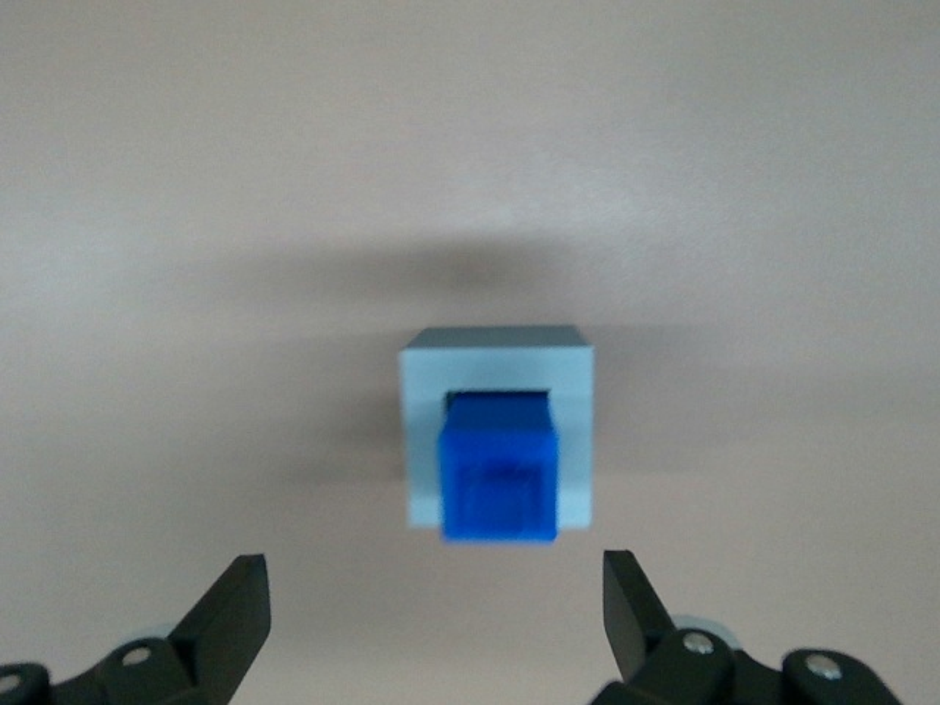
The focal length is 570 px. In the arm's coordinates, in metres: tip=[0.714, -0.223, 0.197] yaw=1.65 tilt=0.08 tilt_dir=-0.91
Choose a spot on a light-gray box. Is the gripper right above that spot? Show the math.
Light-gray box: at (500, 369)
Going straight down, the gripper lands at: (464, 460)
Offset right in the image ≈ 0.012 m
Offset up in the image ≈ 0.024 m
Image right, in the arm's axes = (cos(yaw), sin(yaw)) = (cos(1.65), sin(1.65)) = (-0.079, 0.997)
Image up, in the arm's axes = (-sin(yaw), cos(yaw)) = (-0.997, -0.079)
Move = offset right × image right + offset up × image up = 0.012 × (-0.079, 0.997) + 0.024 × (-0.997, -0.079) = (-0.025, 0.010) m
Target = tip + move = (0.714, -0.223) + (-0.025, 0.010) = (0.689, -0.213) m
Distance to move = √((-0.025)² + 0.010²) = 0.027 m
Lined up (within 0.02 m)? 0.027 ≥ 0.02, so no
